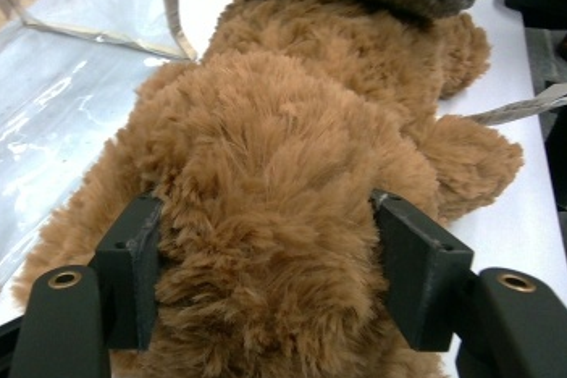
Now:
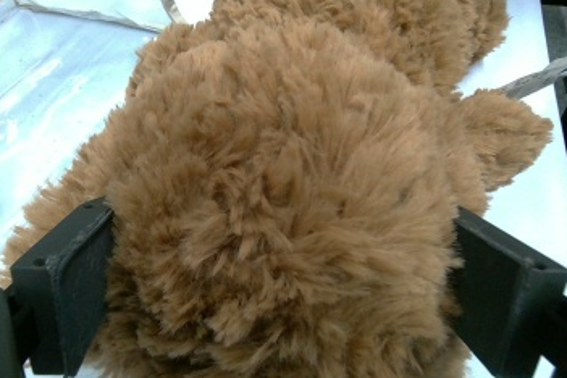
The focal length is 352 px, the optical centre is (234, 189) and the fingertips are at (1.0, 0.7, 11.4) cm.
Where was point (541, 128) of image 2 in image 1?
[511, 150]
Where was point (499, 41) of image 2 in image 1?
[484, 68]
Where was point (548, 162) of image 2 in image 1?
[530, 182]
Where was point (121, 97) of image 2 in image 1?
[129, 119]
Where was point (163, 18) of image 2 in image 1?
[170, 43]
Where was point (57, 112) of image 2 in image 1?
[66, 132]
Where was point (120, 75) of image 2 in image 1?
[126, 97]
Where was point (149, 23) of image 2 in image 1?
[155, 47]
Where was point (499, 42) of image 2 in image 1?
[484, 69]
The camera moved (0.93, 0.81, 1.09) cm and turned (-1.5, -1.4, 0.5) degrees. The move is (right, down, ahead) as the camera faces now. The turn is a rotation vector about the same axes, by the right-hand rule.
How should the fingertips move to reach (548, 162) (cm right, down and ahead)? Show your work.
In image 1: (530, 182)
Lens distortion: small
Without the rotation = (530, 182) rotated by (1.5, 1.4, -0.5) degrees = (545, 170)
Shift in y = 170 - 162 = 8 px, too small to triangulate
Depth by eye: about 20.8 cm
Right of the camera: about 18.8 cm
Down from the camera: about -1.6 cm
Offset = (right, down, depth) - fingertips = (18.8, -1.6, 20.8) - (1.0, 0.7, 11.4) = (17.8, -2.3, 9.4) cm
If I closed now, would that point be between the fingertips? no
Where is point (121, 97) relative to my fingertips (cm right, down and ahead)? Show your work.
In image 1: (129, 119)
Lens distortion: small
Without the rotation = (129, 119) rotated by (1.5, 1.4, -0.5) degrees = (137, 111)
Shift in x = 137 - 121 = 16 px
Pixels from centre = 137 - 234 = -97 px
Depth = (focal length * move right - pixels from centre * move ahead) / shift = (352 * 0.93 - (-97) * 1.09) / 16 = (327.36 - (-105.73)) / 16 = 433.09 / 16 = 27.1 cm
Right of the camera = (x - centre x) * depth / focal length = (121 - 234) * 27.1 / 352 = -8.7 cm
Down from the camera = (y - centre y) * depth / focal length = (97 - 189) * 27.1 / 352 = -7.1 cm
Offset = (right, down, depth) - fingertips = (-8.7, -7.1, 27.1) - (1.0, 0.7, 11.4) = (-9.7, -7.8, 15.7) cm
If I closed now, would that point be between the fingertips? no
